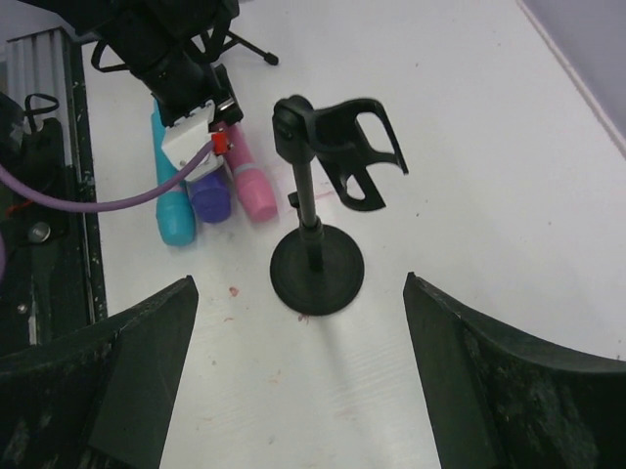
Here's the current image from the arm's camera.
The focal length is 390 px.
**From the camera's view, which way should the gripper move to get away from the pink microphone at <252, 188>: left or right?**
right

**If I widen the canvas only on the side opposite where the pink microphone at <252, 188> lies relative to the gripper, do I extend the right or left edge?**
right

